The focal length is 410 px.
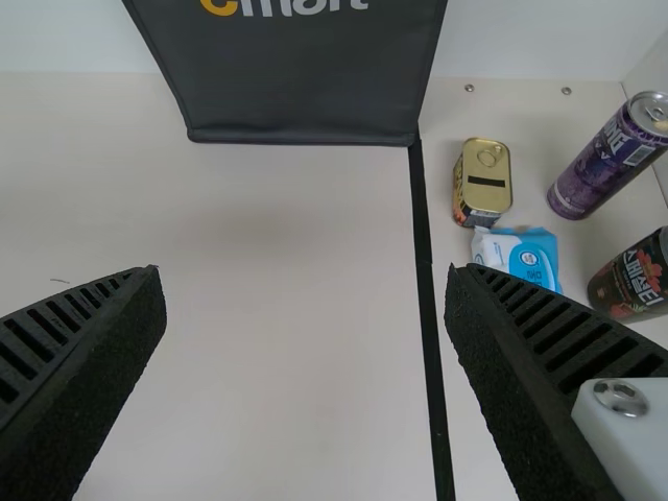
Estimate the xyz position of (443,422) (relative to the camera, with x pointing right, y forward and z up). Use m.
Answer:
(0.107, 0.404, -0.170)

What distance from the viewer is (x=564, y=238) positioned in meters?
0.494

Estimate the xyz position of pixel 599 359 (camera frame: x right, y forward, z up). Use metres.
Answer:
(0.048, 0.073, -0.020)

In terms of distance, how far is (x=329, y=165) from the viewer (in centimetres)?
53.0

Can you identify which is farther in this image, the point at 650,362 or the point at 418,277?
the point at 418,277

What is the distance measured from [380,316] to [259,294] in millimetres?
135

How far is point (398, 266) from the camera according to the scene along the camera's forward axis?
47.3 cm

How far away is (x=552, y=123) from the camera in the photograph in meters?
0.573

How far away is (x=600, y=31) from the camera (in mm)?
543

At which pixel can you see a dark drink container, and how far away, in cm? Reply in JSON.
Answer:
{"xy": [637, 280], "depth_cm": 38.3}

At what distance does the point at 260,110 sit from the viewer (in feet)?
1.642

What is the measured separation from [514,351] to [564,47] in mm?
638

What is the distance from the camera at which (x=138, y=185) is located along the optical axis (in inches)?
20.12

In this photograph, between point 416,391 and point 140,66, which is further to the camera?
point 140,66

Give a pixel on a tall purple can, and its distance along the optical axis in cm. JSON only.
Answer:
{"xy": [605, 162], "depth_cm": 41.6}

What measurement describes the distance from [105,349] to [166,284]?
401mm

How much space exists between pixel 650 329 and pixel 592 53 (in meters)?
0.385

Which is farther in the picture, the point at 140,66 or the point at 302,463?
the point at 140,66

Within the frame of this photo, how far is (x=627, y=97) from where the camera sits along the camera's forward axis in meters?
0.598
